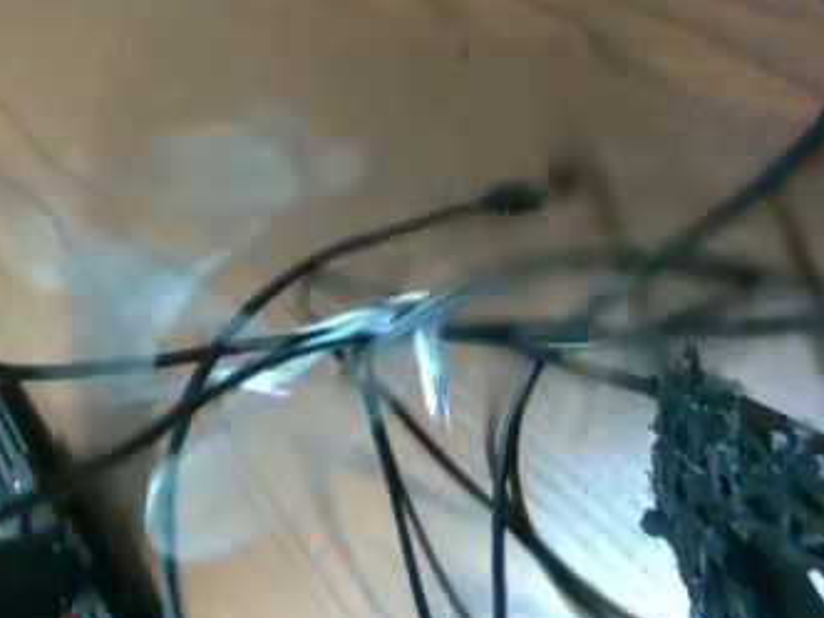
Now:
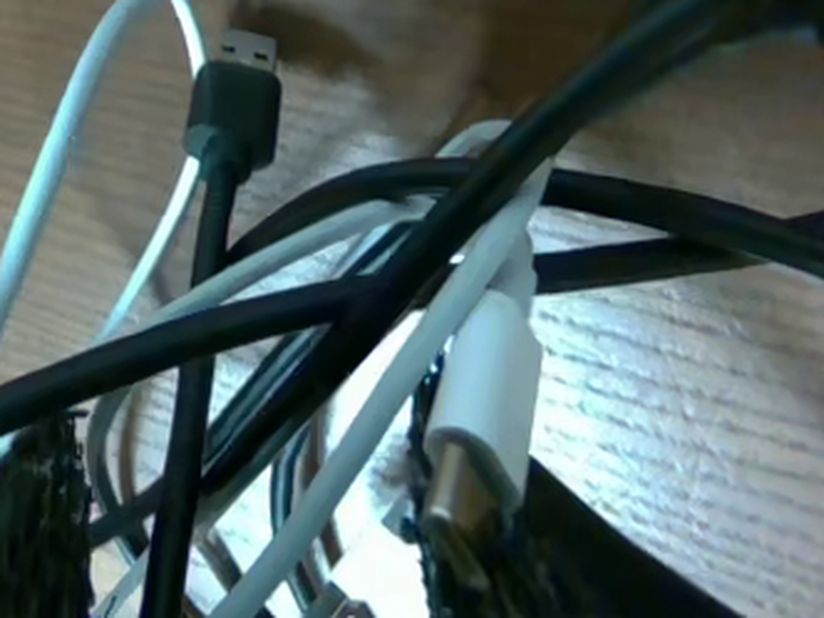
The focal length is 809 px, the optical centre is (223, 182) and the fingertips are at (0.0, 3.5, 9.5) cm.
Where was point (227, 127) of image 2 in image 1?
[502, 207]
